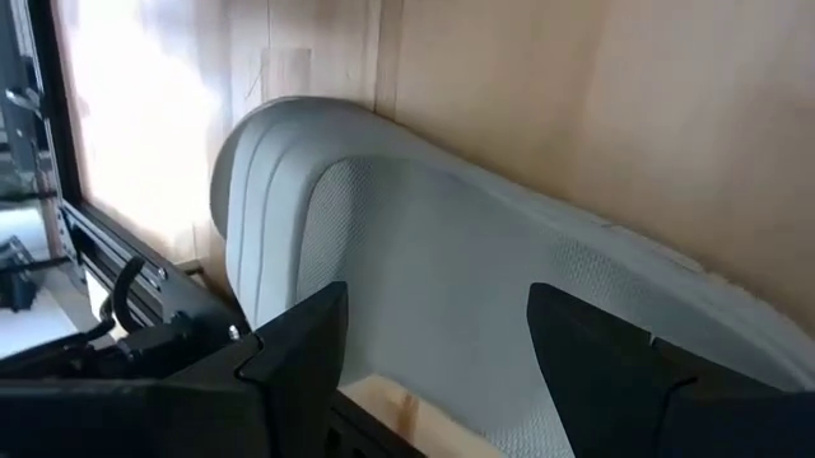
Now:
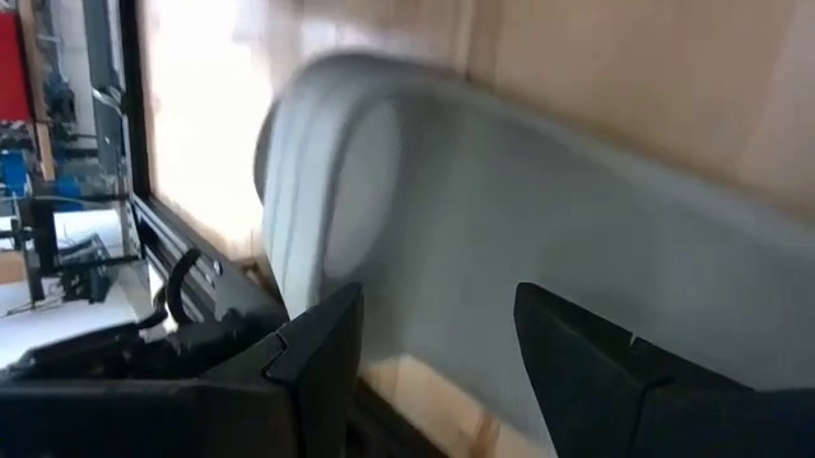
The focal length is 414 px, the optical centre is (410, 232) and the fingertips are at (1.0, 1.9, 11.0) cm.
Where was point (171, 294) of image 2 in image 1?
[117, 304]
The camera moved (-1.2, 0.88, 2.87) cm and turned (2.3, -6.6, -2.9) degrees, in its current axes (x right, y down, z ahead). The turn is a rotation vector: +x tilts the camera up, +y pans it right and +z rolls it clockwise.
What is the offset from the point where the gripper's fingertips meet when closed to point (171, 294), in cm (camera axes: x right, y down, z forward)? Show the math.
Match in image 1: (117, 304)
Lens distortion: small
With the camera's turn undone = (117, 304) rotated by (-2.3, 6.6, 2.9) degrees = (178, 303)
Parallax in y = 303 - 294 = 9 px, too small to triangulate
Depth ~ 26.9 cm
Right of the camera ~ -15.7 cm
Down from the camera ~ 4.0 cm
Offset = (right, down, depth) - fingertips = (-15.7, 4.0, 26.9) - (1.0, 1.9, 11.0) = (-16.7, 2.1, 15.9) cm
Between the fingers? no
